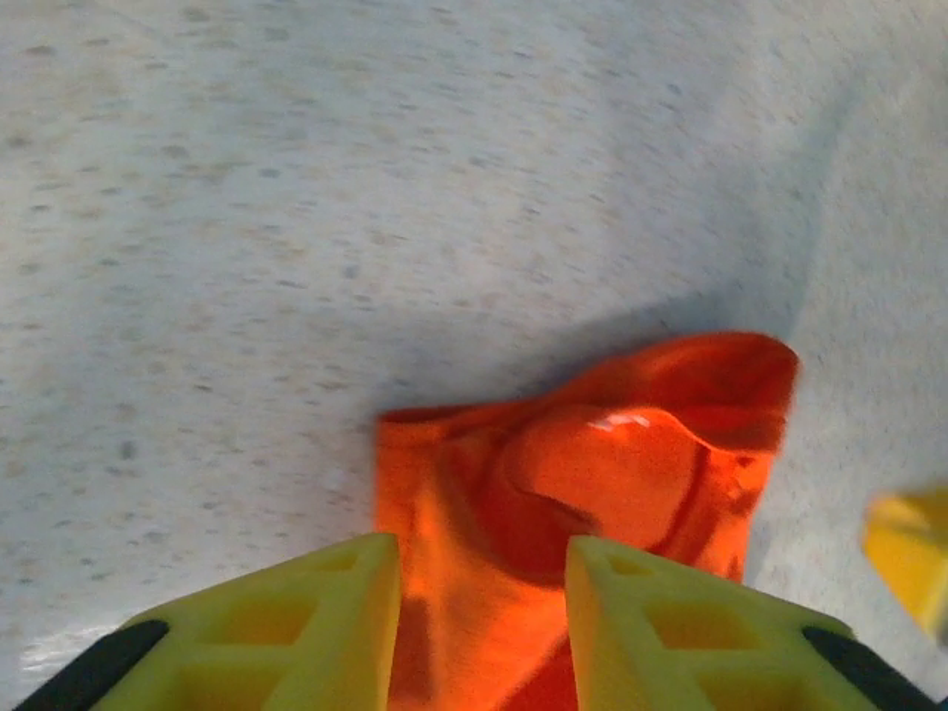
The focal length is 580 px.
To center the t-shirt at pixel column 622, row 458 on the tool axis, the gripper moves 5.9 cm to the right and 7.6 cm down.
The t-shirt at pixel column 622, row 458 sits 16.1 cm from the gripper's fingertips.
